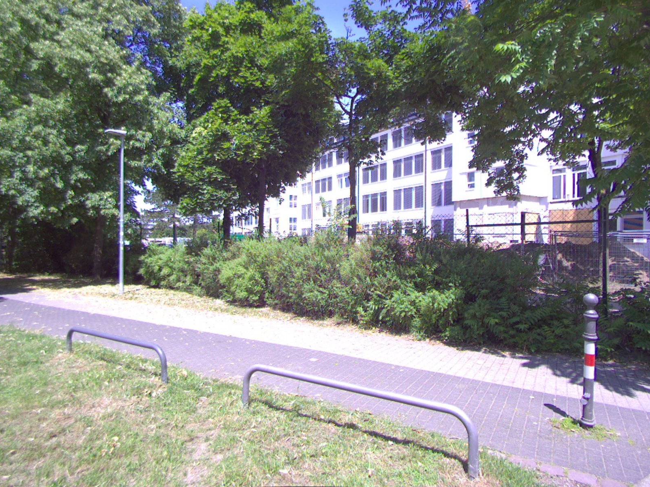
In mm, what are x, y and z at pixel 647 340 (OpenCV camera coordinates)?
(4081, 1185, 5268)

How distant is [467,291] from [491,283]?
1.27ft

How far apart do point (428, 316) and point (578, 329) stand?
223 centimetres

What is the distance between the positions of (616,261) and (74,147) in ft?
70.3

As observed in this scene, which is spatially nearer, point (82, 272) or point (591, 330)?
point (591, 330)

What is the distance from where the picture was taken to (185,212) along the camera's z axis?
10.9 m

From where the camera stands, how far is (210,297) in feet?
33.5

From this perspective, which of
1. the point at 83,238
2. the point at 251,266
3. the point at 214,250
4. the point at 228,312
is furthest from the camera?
the point at 83,238

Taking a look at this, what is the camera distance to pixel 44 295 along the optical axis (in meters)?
10.5

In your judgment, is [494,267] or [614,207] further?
[494,267]

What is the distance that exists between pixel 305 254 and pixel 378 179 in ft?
163

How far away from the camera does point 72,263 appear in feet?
57.2

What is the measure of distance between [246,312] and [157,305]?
239 cm

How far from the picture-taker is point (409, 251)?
8.14 meters

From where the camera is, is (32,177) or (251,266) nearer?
(251,266)

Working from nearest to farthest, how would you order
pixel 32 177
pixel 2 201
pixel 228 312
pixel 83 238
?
pixel 228 312 < pixel 32 177 < pixel 2 201 < pixel 83 238

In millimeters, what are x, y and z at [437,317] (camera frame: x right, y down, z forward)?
(1796, 1150, 6491)

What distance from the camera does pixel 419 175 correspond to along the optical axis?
5035 cm

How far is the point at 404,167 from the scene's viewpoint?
52.5 metres

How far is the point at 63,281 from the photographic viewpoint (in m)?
13.8

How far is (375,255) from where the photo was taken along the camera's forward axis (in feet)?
26.7

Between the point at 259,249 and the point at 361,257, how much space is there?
278 centimetres

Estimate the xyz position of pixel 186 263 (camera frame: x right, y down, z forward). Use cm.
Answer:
(-413, 56, 1171)
